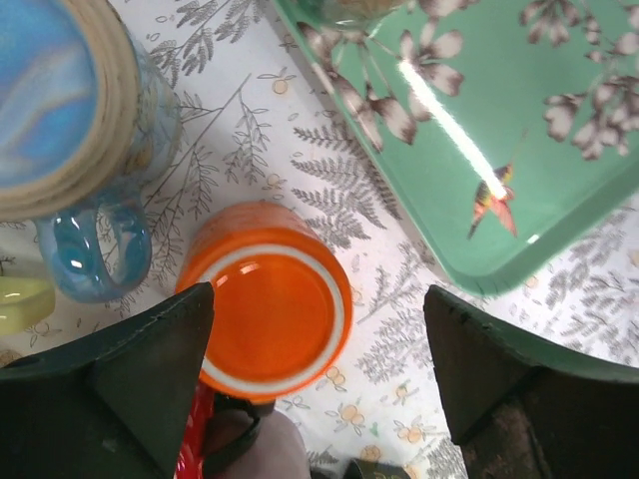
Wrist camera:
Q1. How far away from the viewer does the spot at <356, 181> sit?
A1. 256 mm

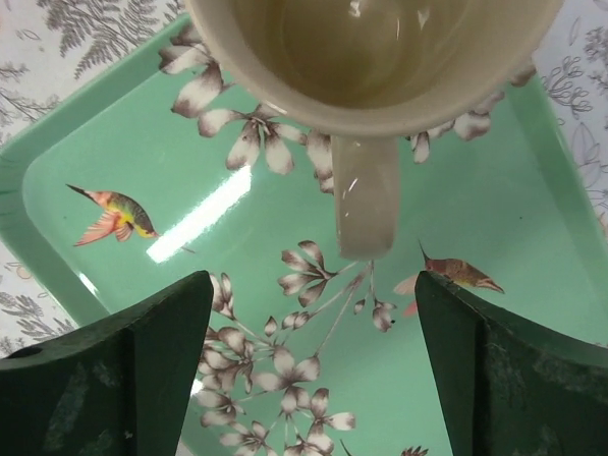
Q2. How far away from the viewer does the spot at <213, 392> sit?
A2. 286 mm

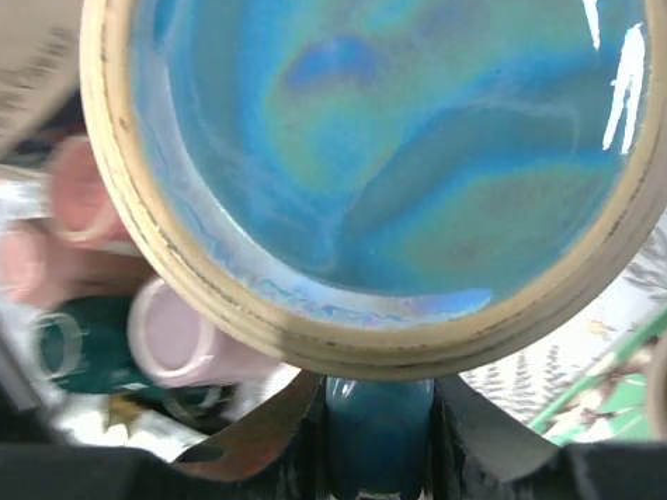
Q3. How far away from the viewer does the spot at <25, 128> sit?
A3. 386 mm

